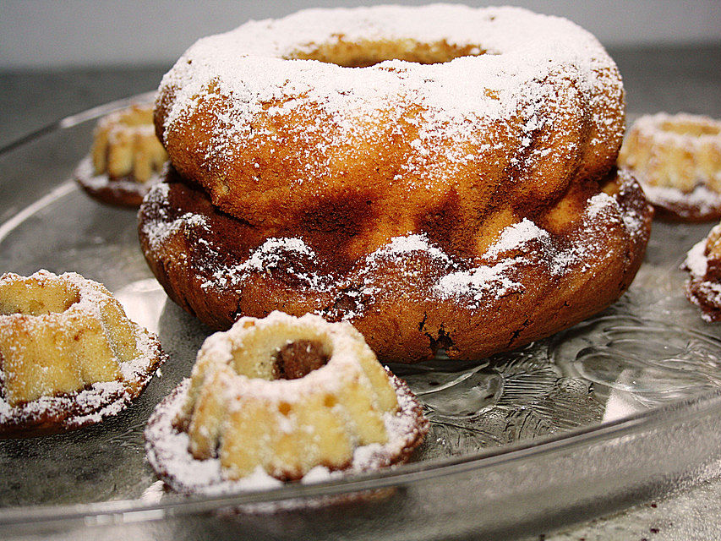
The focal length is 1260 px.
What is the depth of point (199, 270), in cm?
47.6
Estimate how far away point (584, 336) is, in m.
0.50
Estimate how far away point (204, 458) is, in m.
0.40
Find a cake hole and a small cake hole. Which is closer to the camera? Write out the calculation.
Cake hole: pixel (386, 51), depth ≈ 53.6 cm
Small cake hole: pixel (690, 128), depth ≈ 65.9 cm
Compare the depths: 53.6 < 65.9
Answer: cake hole
